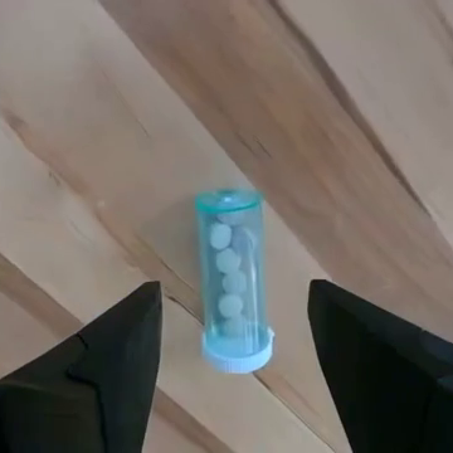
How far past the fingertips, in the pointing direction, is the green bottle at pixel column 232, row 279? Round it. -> roughly 4 cm
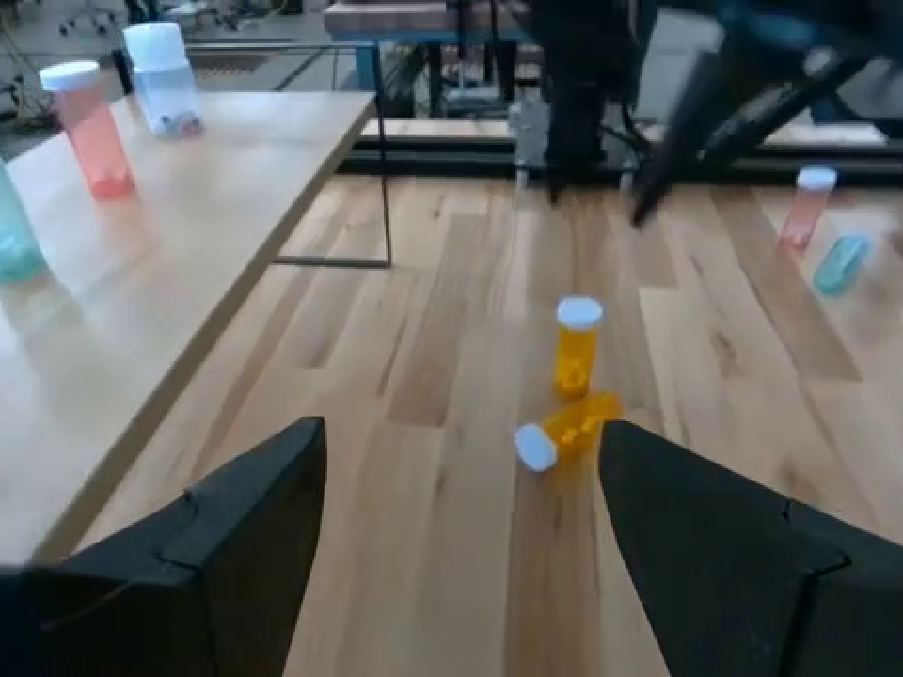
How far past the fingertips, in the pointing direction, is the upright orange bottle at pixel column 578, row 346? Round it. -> roughly 26 cm
